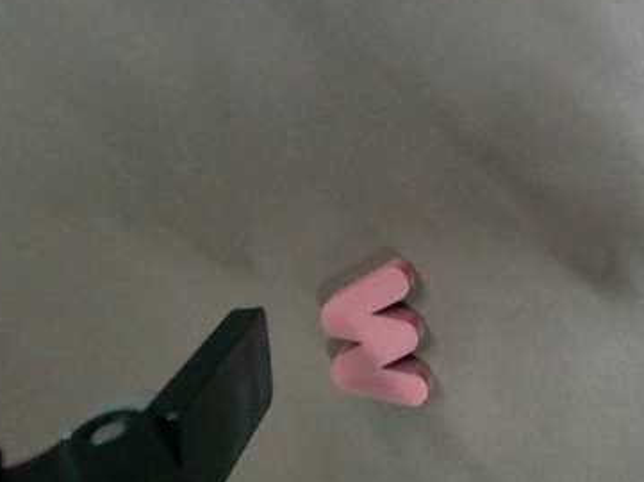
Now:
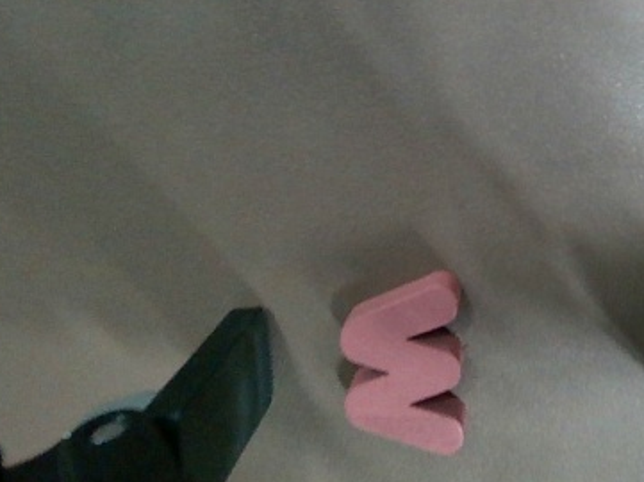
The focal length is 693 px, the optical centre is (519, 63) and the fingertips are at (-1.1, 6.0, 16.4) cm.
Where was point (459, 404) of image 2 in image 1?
[422, 364]
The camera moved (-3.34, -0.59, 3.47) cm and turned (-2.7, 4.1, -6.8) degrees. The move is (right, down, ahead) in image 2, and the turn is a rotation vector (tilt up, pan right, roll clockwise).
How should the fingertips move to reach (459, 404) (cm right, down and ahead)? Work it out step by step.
Match in image 1: (422, 364)
Lens distortion: small
With the camera's turn undone = (422, 364) rotated by (2.7, -4.1, 6.8) degrees = (340, 314)
Disparity in x = 340 − 459 = -119 px
Pixels from centre = 340 − 519 = -179 px
Depth = (focal length × move right − pixels from centre × move ahead) ÷ disparity = (693 × (-3.34) − (-179) × 3.47) ÷ (-119) = (-2314.62 − (-621.13)) ÷ (-119) = -1693.49 ÷ (-119) = 14.2 cm
Right of the camera = (x − centre x) × depth ÷ focal length = (459 − 519) × 14.2 ÷ 693 = -1.2 cm
Down from the camera = (y − centre y) × depth ÷ focal length = (404 − 63) × 14.2 ÷ 693 = 7.0 cm
Offset = (right, down, depth) − fingertips = (-1.2, 7.0, 14.2) − (-1.1, 6.0, 16.4) = (-0.1, 1.0, -2.2) cm
Between the fingers? yes
